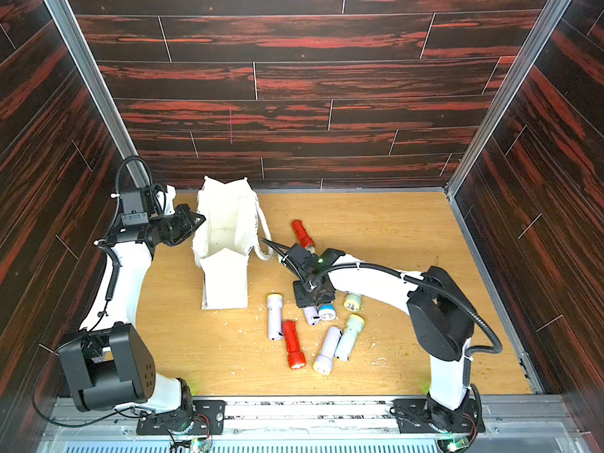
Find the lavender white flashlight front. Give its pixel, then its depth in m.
(323, 363), 0.805 m
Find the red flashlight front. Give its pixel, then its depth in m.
(296, 359), 0.809 m
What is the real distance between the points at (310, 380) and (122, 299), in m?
0.537
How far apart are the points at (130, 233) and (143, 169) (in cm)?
66.9
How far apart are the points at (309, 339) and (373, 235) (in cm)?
42.0
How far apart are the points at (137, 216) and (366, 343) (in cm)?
65.9
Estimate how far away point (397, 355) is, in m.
0.842
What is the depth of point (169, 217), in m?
0.736
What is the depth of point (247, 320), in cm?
90.4
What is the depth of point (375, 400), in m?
0.782
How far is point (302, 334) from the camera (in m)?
0.873
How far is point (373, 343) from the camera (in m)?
0.862
